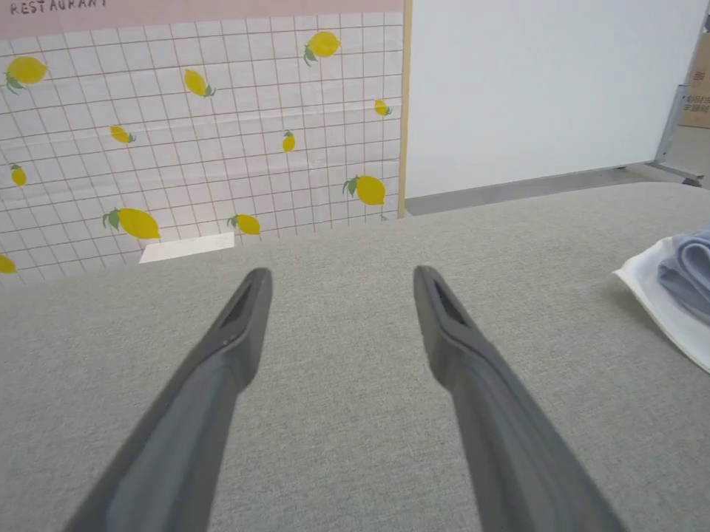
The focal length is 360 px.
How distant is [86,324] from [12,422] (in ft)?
0.325

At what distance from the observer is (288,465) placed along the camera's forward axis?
0.202 m

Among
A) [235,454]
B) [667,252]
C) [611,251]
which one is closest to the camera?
[235,454]

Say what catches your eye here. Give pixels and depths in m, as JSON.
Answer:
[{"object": "lemon-patterned panel", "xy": [130, 140], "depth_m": 0.741}, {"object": "white board", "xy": [544, 89], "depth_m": 1.158}]

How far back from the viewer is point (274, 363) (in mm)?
260

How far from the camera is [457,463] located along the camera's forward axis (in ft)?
0.673

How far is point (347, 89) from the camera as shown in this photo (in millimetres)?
820

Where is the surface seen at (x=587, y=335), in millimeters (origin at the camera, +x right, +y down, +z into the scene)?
(173, 51, 281)

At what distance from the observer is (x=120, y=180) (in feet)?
2.552

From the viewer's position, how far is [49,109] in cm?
66.4

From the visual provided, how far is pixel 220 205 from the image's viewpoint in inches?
34.49

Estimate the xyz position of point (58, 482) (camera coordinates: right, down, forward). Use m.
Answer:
(-0.170, 0.125, 0.192)

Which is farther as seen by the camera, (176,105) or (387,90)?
(387,90)

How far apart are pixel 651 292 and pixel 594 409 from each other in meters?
0.150

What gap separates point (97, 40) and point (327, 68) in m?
0.461

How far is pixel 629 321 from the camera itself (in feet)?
0.957

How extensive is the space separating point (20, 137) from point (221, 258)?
0.661 m
